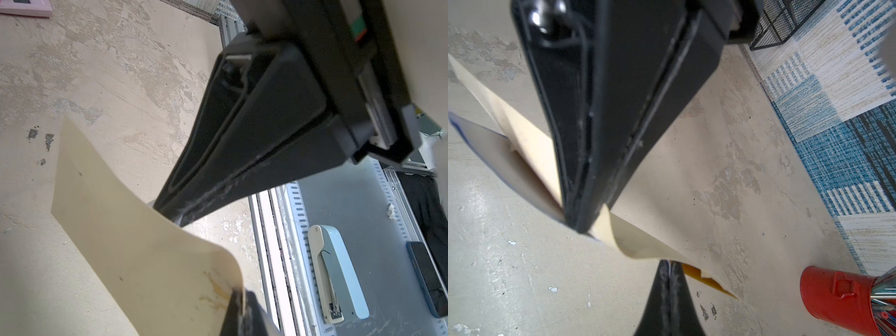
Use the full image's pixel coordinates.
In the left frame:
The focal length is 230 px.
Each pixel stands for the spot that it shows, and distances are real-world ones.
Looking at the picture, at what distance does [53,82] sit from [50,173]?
126 mm

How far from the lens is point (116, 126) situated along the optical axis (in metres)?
0.351

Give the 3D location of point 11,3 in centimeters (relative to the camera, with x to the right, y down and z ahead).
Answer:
(-28.9, -21.1, 34.4)

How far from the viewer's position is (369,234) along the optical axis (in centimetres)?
49.4

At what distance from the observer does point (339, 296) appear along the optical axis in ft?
1.143

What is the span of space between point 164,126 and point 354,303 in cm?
39.4

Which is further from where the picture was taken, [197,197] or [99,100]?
[99,100]

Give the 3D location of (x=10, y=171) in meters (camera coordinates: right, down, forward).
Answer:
(-0.237, 0.004, 0.279)

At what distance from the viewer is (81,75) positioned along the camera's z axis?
0.359 m

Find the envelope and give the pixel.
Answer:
(140, 274)

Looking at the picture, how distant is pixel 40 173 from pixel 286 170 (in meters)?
0.310

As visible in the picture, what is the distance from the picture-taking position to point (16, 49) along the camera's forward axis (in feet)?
1.094

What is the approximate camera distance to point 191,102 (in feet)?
1.410

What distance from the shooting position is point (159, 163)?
358 millimetres

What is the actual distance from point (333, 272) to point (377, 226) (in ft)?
0.788

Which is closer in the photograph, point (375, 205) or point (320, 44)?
point (320, 44)

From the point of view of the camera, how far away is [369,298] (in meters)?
0.421

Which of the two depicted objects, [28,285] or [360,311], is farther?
[360,311]
